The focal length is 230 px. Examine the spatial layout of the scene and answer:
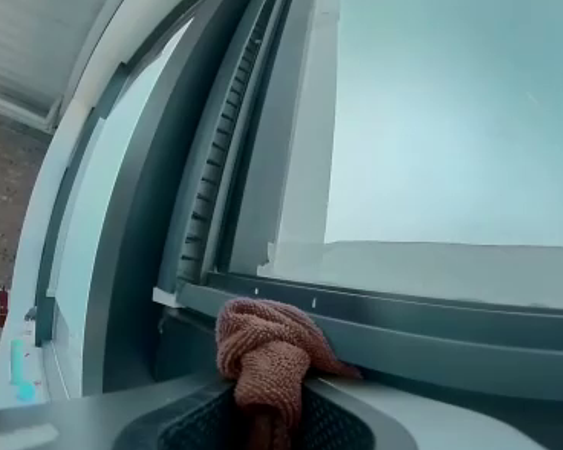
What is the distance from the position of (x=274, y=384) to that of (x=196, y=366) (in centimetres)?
8.9

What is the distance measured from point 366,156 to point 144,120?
0.686 ft

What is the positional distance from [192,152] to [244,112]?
57 mm

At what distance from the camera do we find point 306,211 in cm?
20.4

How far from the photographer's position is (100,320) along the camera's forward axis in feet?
0.455

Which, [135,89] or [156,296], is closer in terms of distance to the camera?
[156,296]

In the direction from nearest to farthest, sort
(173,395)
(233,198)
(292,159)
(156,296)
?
(173,395)
(156,296)
(233,198)
(292,159)

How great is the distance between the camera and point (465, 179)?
0.139m

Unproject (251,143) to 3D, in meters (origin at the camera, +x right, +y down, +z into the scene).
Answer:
(-0.025, -0.069, 0.191)

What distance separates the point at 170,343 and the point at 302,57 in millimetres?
343

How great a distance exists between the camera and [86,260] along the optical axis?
26.57 inches

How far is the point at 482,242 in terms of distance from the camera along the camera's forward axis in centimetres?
12.2

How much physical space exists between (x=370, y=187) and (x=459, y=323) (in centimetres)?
12.5

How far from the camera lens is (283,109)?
228mm

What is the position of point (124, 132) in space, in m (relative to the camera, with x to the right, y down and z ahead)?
(-0.584, -0.366, 0.756)

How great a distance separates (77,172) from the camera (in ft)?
4.262

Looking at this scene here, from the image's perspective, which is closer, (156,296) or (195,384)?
(195,384)

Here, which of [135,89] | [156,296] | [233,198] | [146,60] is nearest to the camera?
[156,296]

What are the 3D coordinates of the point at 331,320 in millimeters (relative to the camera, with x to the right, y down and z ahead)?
(20, 37, 85)

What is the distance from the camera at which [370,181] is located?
0.588 ft

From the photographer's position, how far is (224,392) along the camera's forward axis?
6.8 centimetres

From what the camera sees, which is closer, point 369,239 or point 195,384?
point 195,384

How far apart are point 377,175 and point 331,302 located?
0.118 metres
